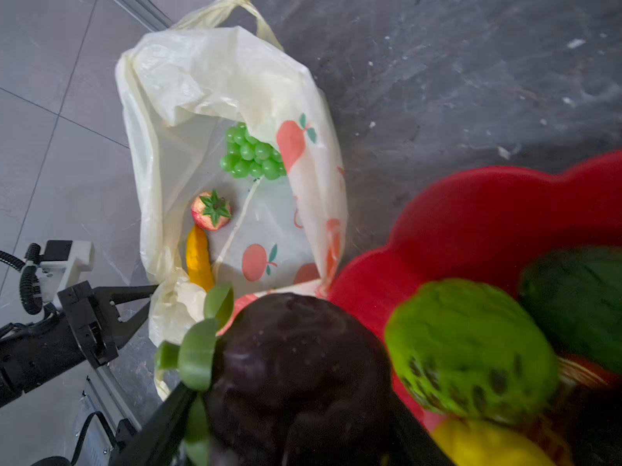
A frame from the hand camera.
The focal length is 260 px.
The green bumpy ball at [465, 346] to pixel [364, 393], how far?
Options: 78 millimeters | 36 millimeters
Answer: 78 millimeters
How far into the scene is the green bumpy ball at [465, 346], counting from the camera?
Options: 125 millimeters | 77 millimeters
Answer: 125 millimeters
I need to know which of the yellow banana at [198, 258] and pixel [364, 393] is farther from the camera.
Options: pixel [364, 393] | the yellow banana at [198, 258]
Answer: the yellow banana at [198, 258]
Find the depth of pixel [17, 68].
Options: 411 millimeters | 732 millimeters
Answer: 411 millimeters
Give an estimate of the distance between the dark purple fruit at [300, 363] and the yellow banana at [198, 258].
Options: 177 millimeters | 308 millimeters | 537 millimeters
Answer: 308 millimeters
